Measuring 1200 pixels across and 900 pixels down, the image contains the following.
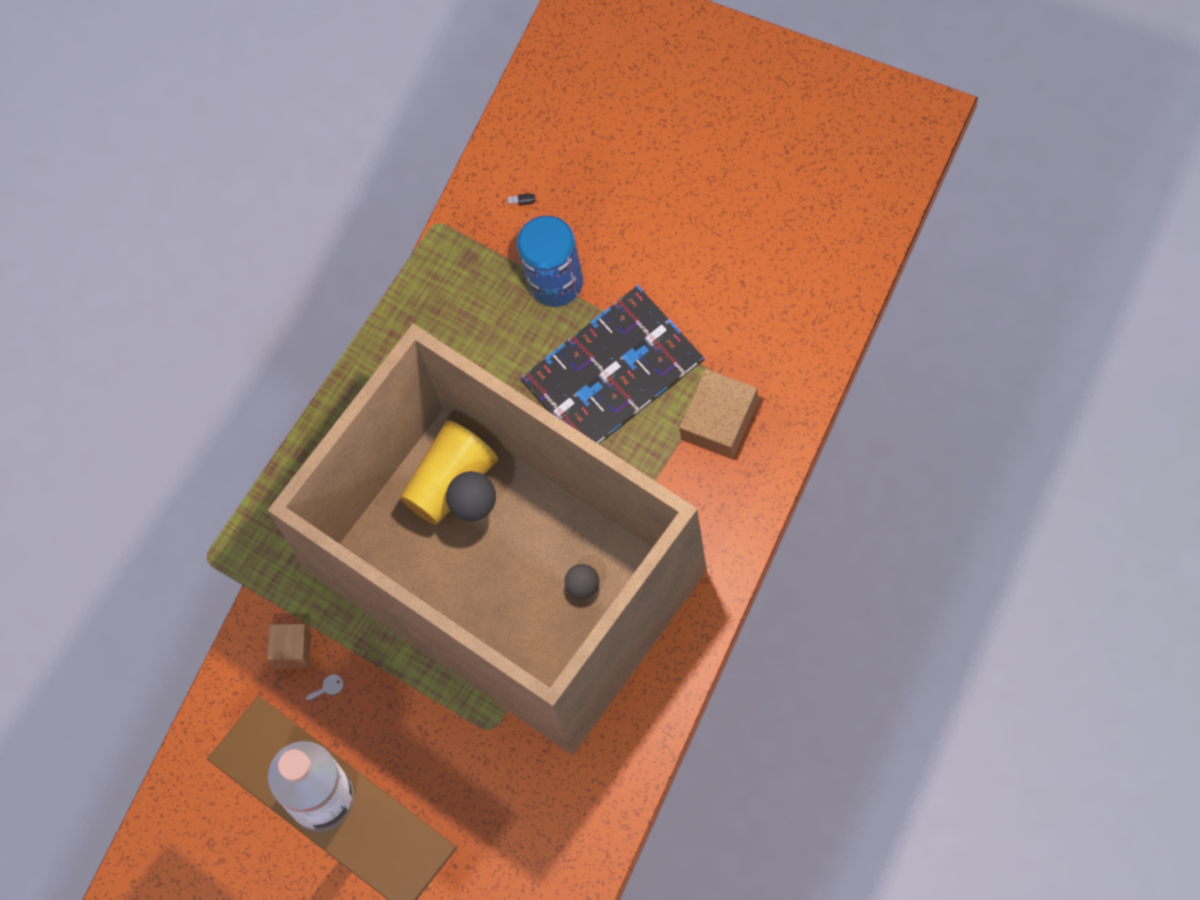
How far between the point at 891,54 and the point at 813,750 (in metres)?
1.120

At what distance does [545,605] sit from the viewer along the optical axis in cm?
310.2

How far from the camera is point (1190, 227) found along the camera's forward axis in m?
4.150

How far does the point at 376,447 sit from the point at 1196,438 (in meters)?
1.482

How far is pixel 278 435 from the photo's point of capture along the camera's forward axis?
13.649 feet

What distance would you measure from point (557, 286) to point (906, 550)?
40.84 inches

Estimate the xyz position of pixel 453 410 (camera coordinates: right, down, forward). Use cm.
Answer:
(-16.9, -4.6, 316.2)

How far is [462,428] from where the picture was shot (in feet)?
10.184

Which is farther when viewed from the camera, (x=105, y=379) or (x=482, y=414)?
(x=105, y=379)

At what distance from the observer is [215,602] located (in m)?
4.078

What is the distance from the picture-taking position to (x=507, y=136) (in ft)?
10.861

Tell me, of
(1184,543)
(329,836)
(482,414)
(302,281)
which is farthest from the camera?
(302,281)

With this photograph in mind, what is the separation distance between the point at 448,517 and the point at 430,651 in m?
0.173

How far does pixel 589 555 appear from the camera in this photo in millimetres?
3118

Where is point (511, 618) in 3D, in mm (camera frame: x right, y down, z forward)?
(-100, 190, 3101)

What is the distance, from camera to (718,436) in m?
3.111

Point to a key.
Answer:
(328, 687)

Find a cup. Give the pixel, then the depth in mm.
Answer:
[443, 467], 3095 mm

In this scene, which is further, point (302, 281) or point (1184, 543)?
point (302, 281)
